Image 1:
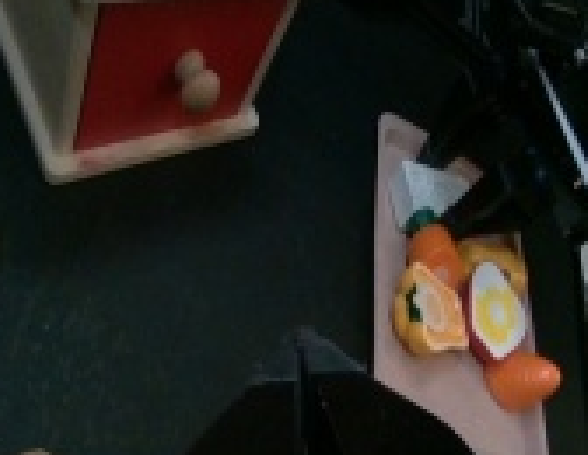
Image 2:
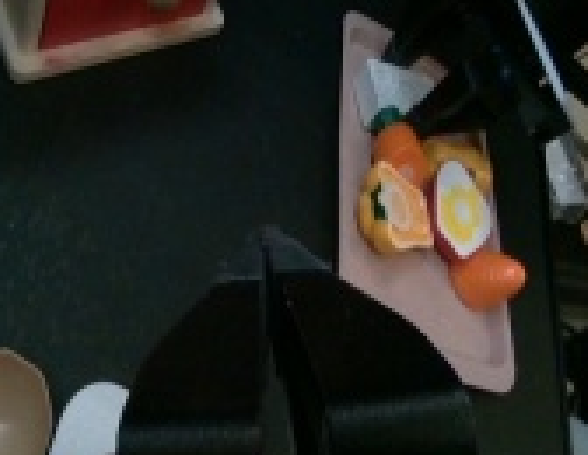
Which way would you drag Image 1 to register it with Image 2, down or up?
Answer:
up
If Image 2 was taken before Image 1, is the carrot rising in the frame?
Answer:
no
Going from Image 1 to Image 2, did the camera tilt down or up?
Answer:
down
